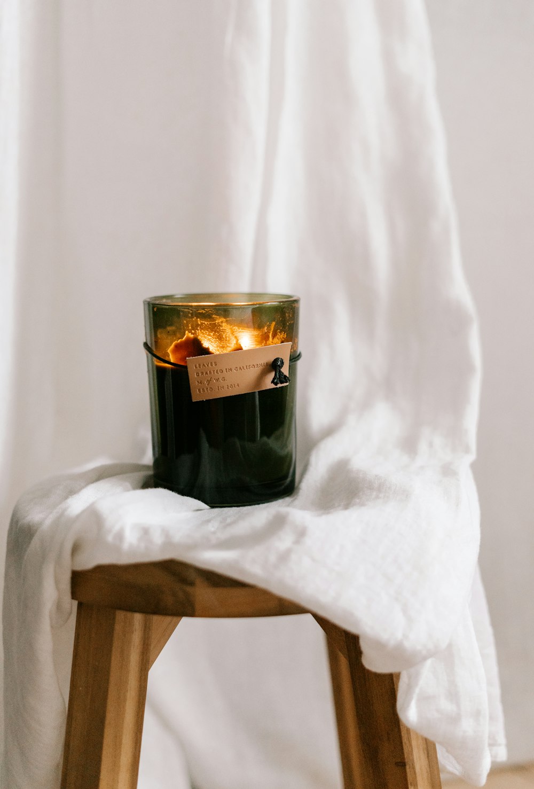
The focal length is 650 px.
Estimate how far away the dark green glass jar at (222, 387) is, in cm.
52.5
